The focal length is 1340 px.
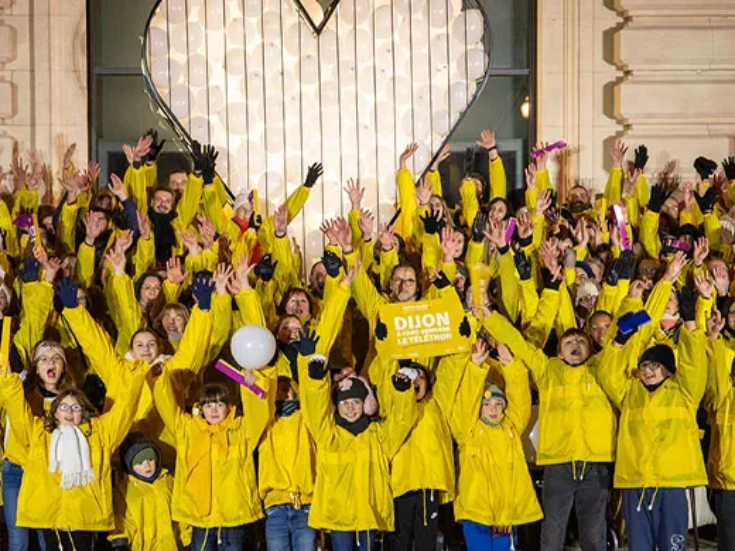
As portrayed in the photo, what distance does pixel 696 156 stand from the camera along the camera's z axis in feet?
39.8

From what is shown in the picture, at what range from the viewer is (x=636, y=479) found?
7806mm

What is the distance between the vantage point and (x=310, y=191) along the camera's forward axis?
11.4m

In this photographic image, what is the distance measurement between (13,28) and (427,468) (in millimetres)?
6177

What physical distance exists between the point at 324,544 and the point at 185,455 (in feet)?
4.19

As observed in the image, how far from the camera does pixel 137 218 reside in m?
9.78

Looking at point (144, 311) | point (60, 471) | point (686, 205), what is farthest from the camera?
point (686, 205)

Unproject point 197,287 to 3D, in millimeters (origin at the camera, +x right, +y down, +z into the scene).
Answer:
(-1000, 71, 7868)

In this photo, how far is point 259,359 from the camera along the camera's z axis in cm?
764

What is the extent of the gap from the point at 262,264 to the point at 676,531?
10.4 feet

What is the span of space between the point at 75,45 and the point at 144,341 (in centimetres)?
482

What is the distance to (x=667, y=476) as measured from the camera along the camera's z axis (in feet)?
25.6

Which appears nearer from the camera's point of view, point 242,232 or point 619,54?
point 242,232

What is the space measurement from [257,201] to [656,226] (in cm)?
333

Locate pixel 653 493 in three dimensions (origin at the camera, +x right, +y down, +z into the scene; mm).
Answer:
(1656, 1264, 7849)

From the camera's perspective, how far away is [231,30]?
11.7 m

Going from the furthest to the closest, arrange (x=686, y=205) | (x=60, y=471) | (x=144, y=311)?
(x=686, y=205), (x=144, y=311), (x=60, y=471)

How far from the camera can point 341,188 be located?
11.9 meters

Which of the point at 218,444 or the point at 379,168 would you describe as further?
the point at 379,168

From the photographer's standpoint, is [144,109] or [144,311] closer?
[144,311]

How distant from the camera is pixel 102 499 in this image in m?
7.40

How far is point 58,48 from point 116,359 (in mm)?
4833

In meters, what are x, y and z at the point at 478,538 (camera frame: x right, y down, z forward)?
(0.64, 1.53, 7.85)
